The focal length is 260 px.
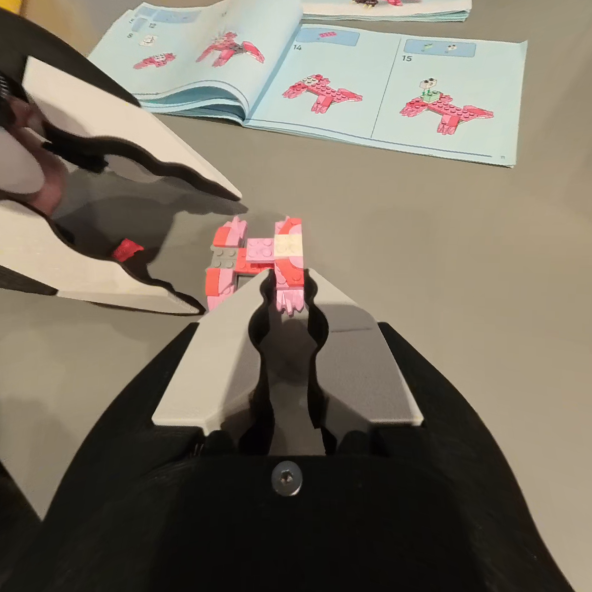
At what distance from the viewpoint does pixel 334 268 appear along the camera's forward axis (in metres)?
0.167

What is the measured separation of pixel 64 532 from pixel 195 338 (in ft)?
0.166

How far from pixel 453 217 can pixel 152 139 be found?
179 mm

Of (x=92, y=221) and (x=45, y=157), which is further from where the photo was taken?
(x=92, y=221)

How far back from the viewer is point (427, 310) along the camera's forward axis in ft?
0.505

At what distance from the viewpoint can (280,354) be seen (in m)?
0.153

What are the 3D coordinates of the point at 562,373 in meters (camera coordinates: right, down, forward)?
(0.136, 0.040, 0.138)

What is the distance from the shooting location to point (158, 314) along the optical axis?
16.7 cm

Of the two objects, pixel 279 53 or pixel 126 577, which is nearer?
pixel 126 577

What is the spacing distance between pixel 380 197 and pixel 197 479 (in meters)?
0.182

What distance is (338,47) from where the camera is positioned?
0.750 ft

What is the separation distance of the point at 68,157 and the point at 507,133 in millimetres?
274

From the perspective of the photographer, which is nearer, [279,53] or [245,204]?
[245,204]

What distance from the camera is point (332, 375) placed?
76mm

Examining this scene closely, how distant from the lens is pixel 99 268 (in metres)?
0.120

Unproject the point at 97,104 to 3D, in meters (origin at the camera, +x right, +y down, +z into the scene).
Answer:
(-0.089, -0.086, 0.116)

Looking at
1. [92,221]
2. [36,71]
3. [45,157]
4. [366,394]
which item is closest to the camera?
[366,394]

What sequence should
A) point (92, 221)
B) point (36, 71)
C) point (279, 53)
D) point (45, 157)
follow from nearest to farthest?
point (36, 71), point (45, 157), point (92, 221), point (279, 53)

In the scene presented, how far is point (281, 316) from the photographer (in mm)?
160

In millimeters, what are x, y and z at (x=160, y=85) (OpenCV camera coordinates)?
(-119, -186, 229)

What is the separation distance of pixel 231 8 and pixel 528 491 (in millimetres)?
390

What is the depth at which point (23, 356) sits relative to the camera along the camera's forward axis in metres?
0.165
